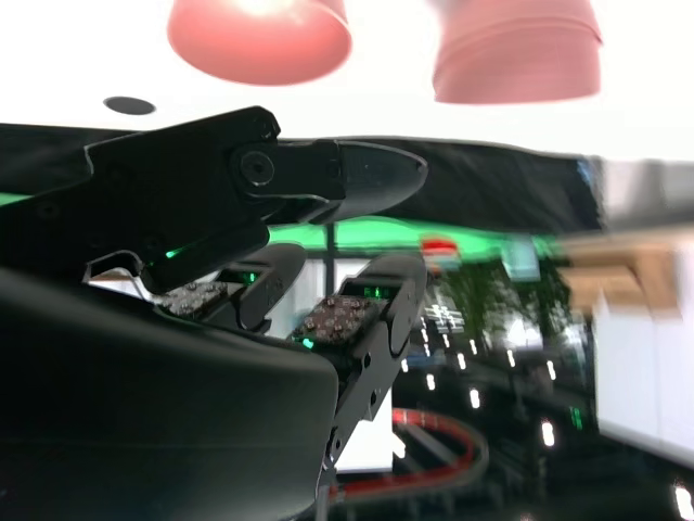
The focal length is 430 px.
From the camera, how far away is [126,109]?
1.511 ft

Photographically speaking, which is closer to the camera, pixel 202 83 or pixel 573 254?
pixel 202 83

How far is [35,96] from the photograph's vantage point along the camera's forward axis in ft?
1.37

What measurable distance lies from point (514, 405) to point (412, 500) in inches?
84.77

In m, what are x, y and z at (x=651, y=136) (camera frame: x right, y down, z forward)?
(0.478, -0.202, 0.671)

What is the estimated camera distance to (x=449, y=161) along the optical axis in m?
1.02

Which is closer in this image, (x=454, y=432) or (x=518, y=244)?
(x=518, y=244)

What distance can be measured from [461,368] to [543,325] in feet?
3.99

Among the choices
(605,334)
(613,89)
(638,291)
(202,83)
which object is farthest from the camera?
(605,334)

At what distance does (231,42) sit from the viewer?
332 mm

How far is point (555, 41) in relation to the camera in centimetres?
28.3

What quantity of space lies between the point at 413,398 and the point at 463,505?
129.1 centimetres

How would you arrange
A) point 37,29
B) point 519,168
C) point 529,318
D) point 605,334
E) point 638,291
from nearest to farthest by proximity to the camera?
point 37,29 < point 519,168 < point 638,291 < point 605,334 < point 529,318

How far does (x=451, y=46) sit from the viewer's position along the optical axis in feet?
1.05

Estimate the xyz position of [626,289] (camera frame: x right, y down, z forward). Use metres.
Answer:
(1.331, 0.126, 2.041)

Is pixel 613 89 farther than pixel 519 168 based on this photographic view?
No

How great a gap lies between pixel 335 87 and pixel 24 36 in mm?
265

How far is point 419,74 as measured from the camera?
0.43m

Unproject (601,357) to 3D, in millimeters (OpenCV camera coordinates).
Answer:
(1397, 525, 2357)

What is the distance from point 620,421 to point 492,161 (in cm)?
199.0

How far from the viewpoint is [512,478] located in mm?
3924

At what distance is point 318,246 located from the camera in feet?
3.40

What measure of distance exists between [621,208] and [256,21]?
209.2cm
